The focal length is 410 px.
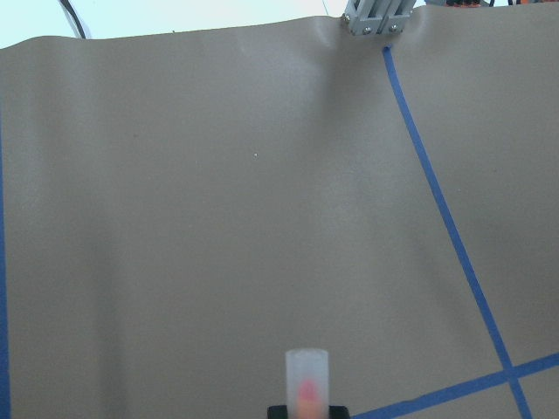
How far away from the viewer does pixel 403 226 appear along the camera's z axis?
38.9 centimetres

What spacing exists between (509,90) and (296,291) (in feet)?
1.128

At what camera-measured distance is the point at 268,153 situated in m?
0.395

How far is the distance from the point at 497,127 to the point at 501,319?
208 millimetres

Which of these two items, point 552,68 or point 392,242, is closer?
point 392,242

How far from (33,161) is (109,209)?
0.082m

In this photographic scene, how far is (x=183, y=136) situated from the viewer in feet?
1.275

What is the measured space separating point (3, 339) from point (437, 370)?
1.156ft

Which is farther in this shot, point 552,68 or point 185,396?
point 552,68

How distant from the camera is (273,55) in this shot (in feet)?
1.426

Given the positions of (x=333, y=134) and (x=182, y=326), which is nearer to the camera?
(x=182, y=326)

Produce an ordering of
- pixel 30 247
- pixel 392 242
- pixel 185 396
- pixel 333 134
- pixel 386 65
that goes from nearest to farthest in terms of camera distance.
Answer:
pixel 185 396 < pixel 30 247 < pixel 392 242 < pixel 333 134 < pixel 386 65

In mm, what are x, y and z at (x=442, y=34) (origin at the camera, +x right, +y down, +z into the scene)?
(192, -209, 478)

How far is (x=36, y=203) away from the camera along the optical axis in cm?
34.9

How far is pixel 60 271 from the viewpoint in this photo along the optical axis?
33.3 centimetres

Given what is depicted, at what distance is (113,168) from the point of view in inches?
14.52

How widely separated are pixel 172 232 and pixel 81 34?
1.156ft

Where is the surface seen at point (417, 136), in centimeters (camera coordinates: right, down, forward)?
(14.4, -7.8, 42.5)

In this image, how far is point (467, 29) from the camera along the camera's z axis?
487 mm

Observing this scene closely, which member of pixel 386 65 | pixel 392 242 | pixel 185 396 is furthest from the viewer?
pixel 386 65

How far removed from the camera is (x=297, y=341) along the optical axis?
340mm

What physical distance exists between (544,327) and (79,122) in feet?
1.551

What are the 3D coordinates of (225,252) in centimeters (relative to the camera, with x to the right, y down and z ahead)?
(-4.7, 3.7, 35.7)
